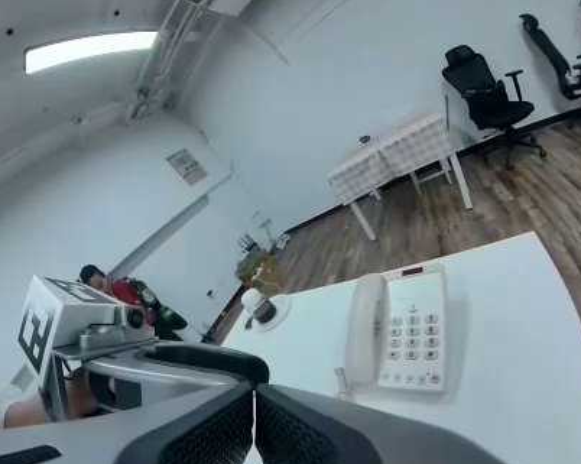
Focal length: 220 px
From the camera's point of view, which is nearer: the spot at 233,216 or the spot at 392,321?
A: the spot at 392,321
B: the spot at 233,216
A
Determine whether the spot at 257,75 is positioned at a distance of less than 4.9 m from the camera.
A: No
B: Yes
B
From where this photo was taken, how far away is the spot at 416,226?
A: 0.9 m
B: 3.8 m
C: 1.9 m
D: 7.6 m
C
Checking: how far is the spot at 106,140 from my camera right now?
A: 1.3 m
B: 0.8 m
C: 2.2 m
C
